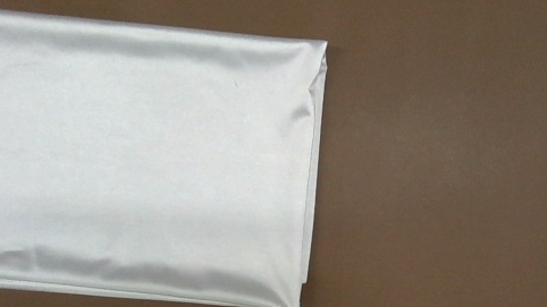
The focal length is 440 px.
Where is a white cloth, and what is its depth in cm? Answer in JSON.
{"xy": [148, 152], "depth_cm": 56.2}
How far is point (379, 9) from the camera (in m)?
0.56
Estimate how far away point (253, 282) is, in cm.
56.9
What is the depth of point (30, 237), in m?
0.56
